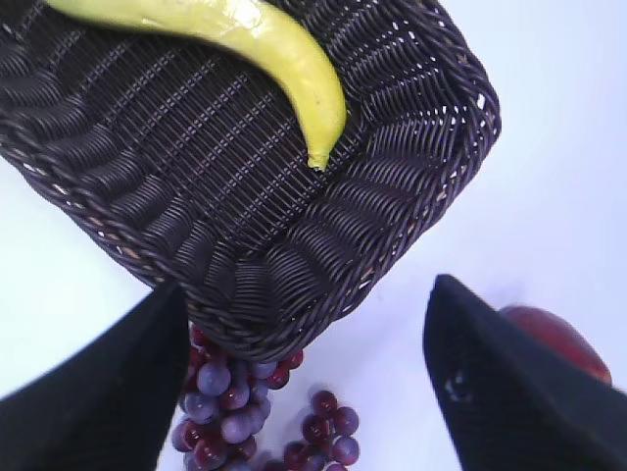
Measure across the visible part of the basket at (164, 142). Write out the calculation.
Actual span ≈ 20.5 cm
Opposite edges: (27, 180), (468, 180)
Span in the image = 468 - 27 = 441 px
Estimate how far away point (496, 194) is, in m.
0.349
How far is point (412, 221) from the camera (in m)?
0.239
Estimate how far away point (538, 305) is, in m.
0.363
